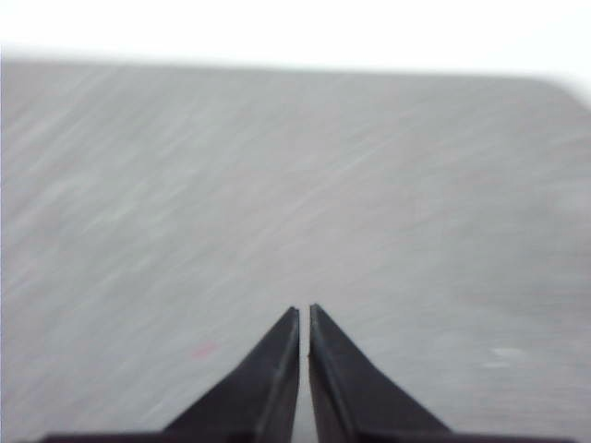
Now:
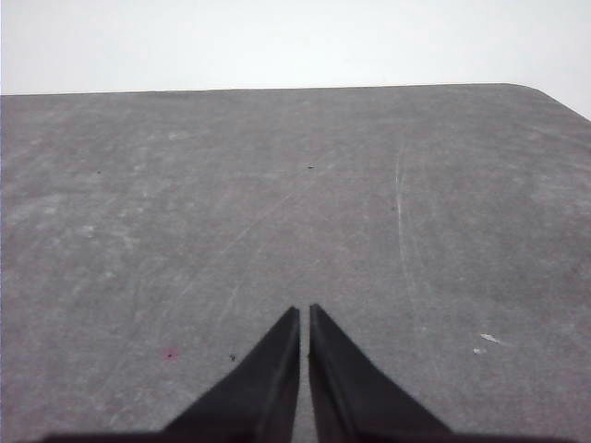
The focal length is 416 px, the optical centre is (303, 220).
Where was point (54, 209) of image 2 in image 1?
[82, 193]
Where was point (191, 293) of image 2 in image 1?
[218, 290]
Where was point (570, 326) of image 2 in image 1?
[582, 347]
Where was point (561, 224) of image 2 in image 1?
[582, 239]
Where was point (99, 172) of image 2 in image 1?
[125, 154]
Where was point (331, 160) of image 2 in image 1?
[355, 153]
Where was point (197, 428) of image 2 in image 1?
on the gripper
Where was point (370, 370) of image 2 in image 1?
on the gripper
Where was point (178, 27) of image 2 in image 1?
[204, 1]
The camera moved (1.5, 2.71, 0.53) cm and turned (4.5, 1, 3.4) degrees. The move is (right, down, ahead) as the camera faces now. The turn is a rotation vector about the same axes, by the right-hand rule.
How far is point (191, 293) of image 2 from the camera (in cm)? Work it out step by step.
Match in image 1: (218, 290)
Lens distortion: small
Corrected for the turn = (218, 290) rotated by (-4.5, -1, -3.4) degrees = (214, 330)
Shift in y = 330 − 293 = 37 px
Pixels from centre = 330 − 220 = 110 px
Depth = (focal length × move down − pixels from centre × move ahead) / shift = (416 × 2.71 − 110 × 0.53) / 37 = (1127.36 − 58.3) / 37 = 1069.06 / 37 = 28.9 cm
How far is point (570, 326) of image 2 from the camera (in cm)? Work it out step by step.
Match in image 1: (582, 347)
Lens distortion: small
Corrected for the turn = (582, 347) rotated by (-4.5, -1, -3.4) degrees = (587, 365)
Shift in y = 365 − 326 = 39 px
Pixels from centre = 365 − 220 = 145 px
Depth = (focal length × move down − pixels from centre × move ahead) / shift = (416 × 2.71 − 145 × 0.53) / 39 = (1127.36 − 76.85) / 39 = 1050.51 / 39 = 26.9 cm
